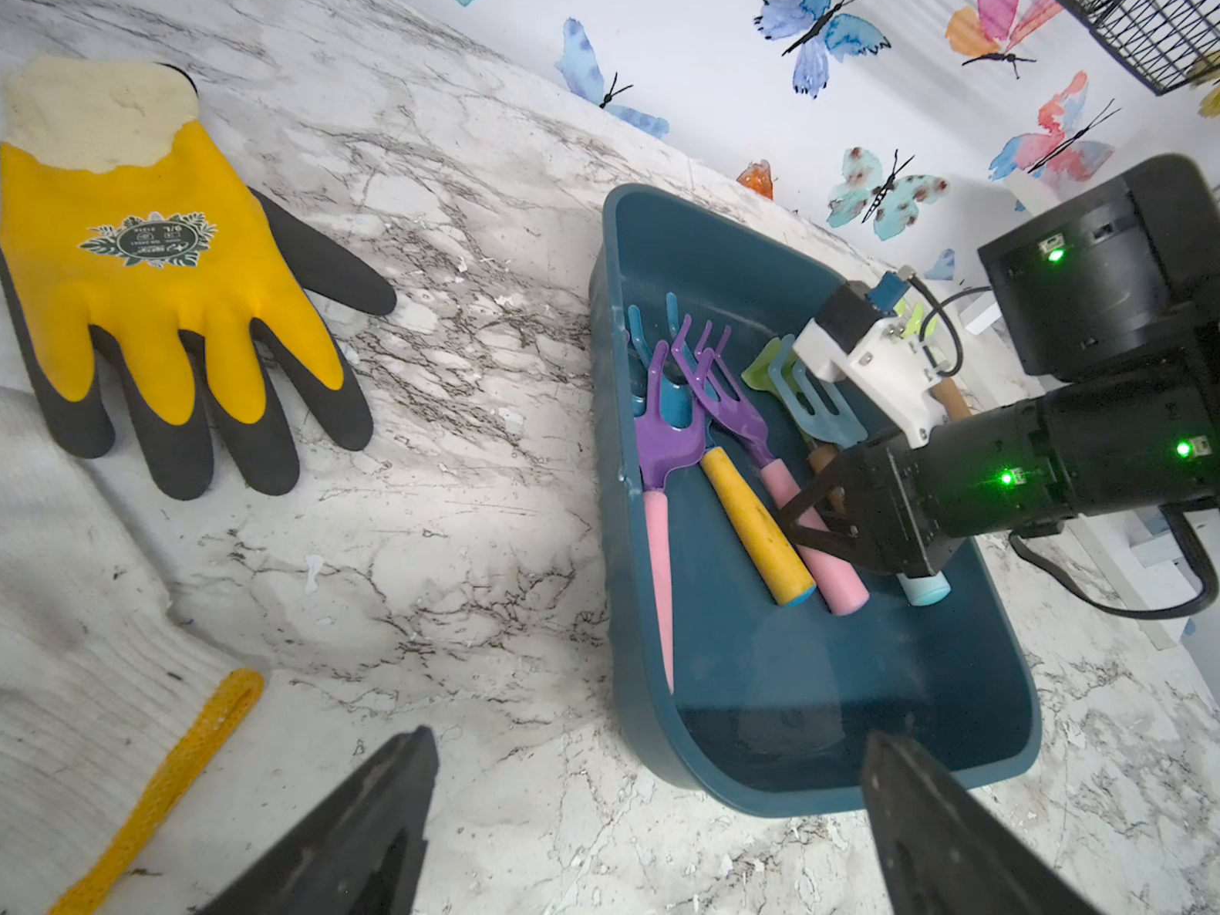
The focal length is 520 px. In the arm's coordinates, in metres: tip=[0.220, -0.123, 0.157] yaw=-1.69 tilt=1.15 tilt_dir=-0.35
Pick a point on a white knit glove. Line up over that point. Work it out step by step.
White knit glove: pixel (66, 710)
Spot straight below the gripper: (472, 810)
Offset right in the picture: about -0.130 m
Offset up in the picture: about 0.020 m
Picture right, in the arm's axes = (cos(yaw), sin(yaw)) = (cos(-1.69), sin(-1.69)) = (-0.119, -0.993)
Picture up, in the arm's axes = (-sin(yaw), cos(yaw)) = (0.993, -0.119)
Move = offset right * picture right + offset up * picture up = -0.130 * (-0.119, -0.993) + 0.020 * (0.993, -0.119) = (0.035, 0.127) m
Target = tip + move = (0.220, -0.123) + (0.035, 0.127) = (0.255, 0.004) m
Length of the move = sqrt(0.035^2 + 0.127^2) = 0.132 m
Lined up already (within 0.02 m)? 0.132 >= 0.02, so no
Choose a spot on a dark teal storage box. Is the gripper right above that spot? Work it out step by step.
Dark teal storage box: pixel (797, 678)
Spot straight below the gripper: (472, 810)
Offset right in the picture: about 0.170 m
Offset up in the picture: about 0.065 m
Picture right, in the arm's axes = (cos(yaw), sin(yaw)) = (cos(-1.69), sin(-1.69)) = (-0.119, -0.993)
Picture up, in the arm's axes = (-sin(yaw), cos(yaw)) = (0.993, -0.119)
Move = offset right * picture right + offset up * picture up = 0.170 * (-0.119, -0.993) + 0.065 * (0.993, -0.119) = (0.044, -0.177) m
Target = tip + move = (0.220, -0.123) + (0.044, -0.177) = (0.264, -0.300) m
Length of the move = sqrt(0.044^2 + (-0.177)^2) = 0.182 m
Lined up (within 0.02 m)? 0.182 >= 0.02, so no
